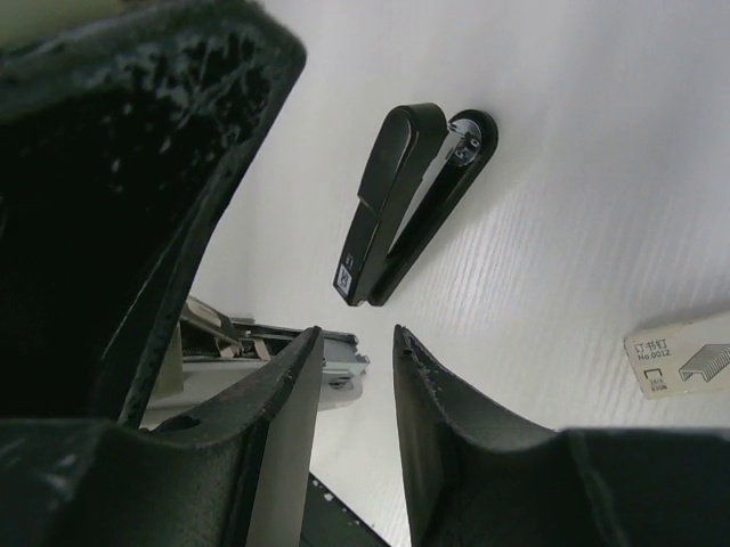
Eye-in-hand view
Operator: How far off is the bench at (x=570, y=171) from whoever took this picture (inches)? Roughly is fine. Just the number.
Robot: 9
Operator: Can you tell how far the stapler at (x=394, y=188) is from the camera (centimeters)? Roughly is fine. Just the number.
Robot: 25
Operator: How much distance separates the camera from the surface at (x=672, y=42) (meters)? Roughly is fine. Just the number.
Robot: 0.20
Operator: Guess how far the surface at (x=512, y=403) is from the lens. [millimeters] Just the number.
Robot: 269
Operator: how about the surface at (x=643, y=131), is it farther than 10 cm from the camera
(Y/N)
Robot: Y.
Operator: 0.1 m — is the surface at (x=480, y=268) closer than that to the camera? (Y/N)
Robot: N.
